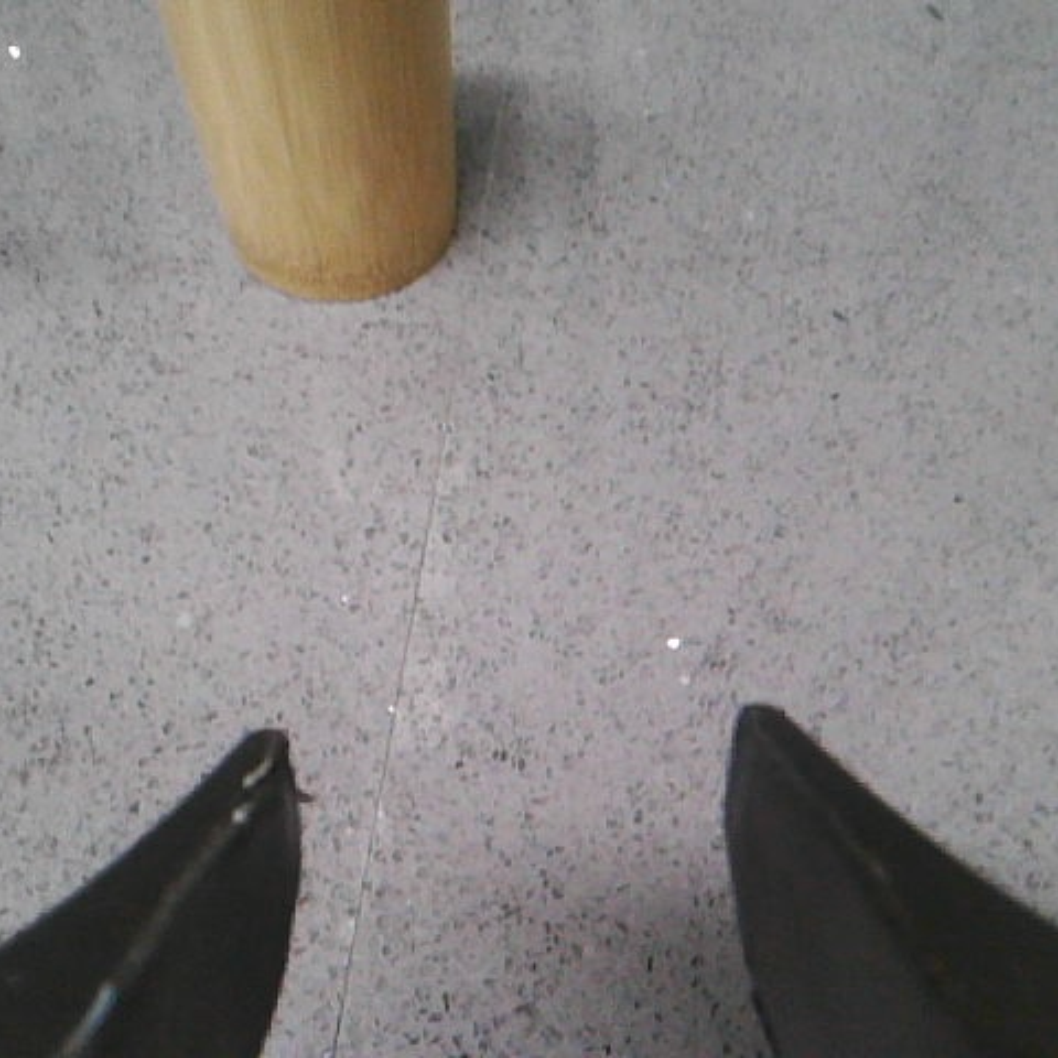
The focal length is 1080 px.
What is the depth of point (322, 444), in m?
0.328
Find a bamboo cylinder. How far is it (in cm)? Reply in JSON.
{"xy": [314, 137], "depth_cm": 29.7}
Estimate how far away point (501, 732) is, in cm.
28.2
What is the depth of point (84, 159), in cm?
39.0
